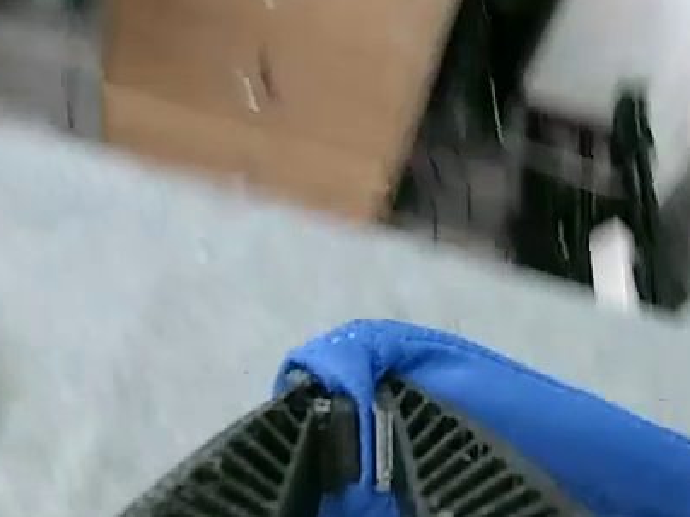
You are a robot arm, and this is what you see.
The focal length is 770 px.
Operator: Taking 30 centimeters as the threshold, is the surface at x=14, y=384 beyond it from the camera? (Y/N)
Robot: Y
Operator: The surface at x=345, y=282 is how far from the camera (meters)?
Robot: Roughly 0.614 meters.
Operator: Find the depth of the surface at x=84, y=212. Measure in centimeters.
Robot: Somewhere near 63.0 centimeters.
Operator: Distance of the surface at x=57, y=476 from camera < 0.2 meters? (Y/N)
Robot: N
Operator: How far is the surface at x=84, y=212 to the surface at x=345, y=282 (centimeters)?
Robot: 21.4 centimeters or so.
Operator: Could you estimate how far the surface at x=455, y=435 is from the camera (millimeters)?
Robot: About 108 millimeters from the camera.
